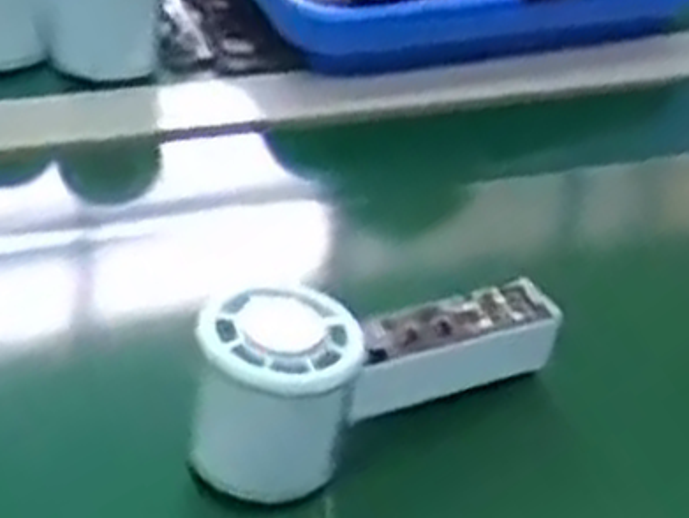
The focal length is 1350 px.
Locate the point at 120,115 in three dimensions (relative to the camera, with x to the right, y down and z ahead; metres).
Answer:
(-0.119, -0.077, 0.716)

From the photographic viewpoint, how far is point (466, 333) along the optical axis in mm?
515

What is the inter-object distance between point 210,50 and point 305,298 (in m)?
0.271

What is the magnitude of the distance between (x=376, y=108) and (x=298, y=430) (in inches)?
11.73

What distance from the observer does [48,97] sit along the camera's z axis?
0.697m

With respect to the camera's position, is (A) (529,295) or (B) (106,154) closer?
(A) (529,295)

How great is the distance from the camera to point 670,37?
2.546ft

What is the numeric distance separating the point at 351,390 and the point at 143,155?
1.001ft

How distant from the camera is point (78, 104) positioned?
2.308 ft

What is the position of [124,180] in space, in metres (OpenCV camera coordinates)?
(-0.123, -0.044, 0.749)

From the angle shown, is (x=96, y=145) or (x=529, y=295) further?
(x=96, y=145)

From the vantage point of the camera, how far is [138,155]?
2.423 feet

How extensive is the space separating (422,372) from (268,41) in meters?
0.269

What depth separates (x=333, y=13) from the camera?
69.8cm

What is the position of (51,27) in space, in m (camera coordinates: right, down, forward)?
(-0.150, -0.119, 0.688)

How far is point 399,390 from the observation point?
0.501 m

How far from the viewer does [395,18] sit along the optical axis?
2.332 ft

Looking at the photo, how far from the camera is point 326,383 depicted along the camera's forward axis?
18.24 inches

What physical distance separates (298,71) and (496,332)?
0.254 m

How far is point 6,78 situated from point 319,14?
0.165m

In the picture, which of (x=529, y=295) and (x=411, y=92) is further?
(x=411, y=92)
